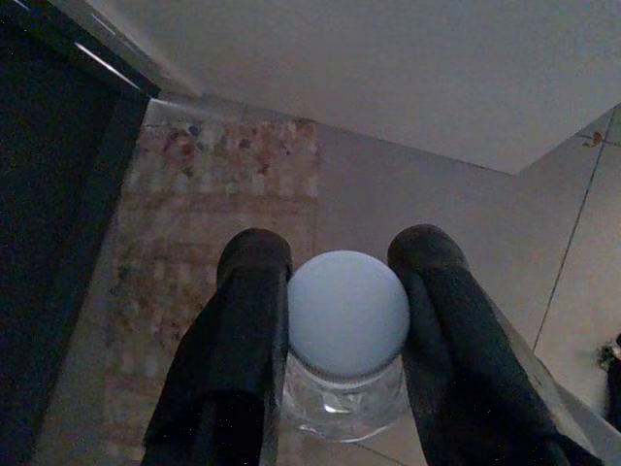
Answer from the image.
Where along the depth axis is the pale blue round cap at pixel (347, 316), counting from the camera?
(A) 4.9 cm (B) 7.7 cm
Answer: (B) 7.7 cm
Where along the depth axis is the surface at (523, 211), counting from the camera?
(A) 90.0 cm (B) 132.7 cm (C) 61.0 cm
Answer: (C) 61.0 cm
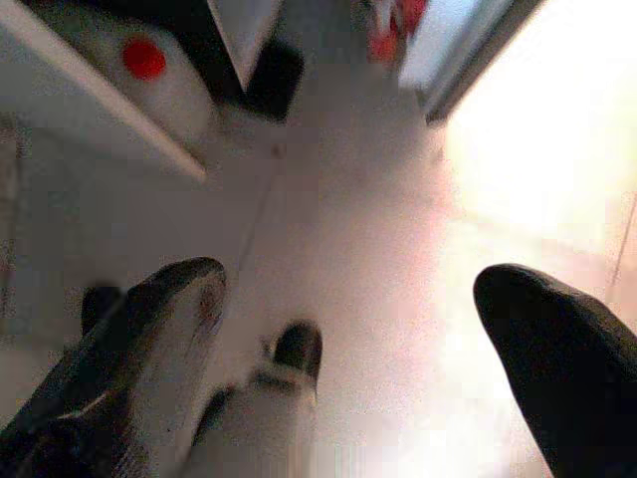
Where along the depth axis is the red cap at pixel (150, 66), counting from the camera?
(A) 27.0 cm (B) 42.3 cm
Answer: (B) 42.3 cm
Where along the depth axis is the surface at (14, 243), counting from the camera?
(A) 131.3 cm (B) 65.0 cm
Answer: (B) 65.0 cm
